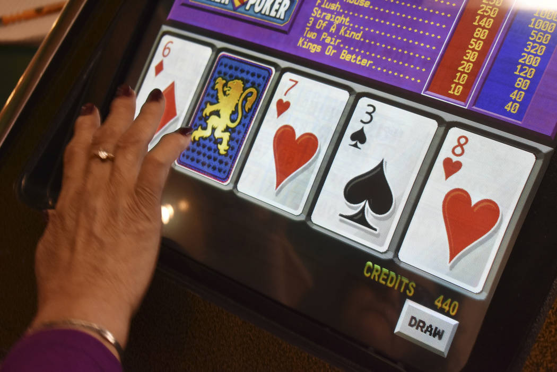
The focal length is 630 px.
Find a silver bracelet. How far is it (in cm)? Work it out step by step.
Position in the image: (85, 326)
Edge pixels: (28, 329), (123, 349)
Span in the image = sqrt((123 - 28)^2 + (349 - 329)^2) = 97 px
Real span: about 6.0 cm
Distance from the camera = focal length * real span / span in the image = 630 * 6.0 / 97 = 39.0 cm
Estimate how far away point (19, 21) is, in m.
0.574
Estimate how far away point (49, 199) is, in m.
0.497
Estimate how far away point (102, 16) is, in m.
0.540
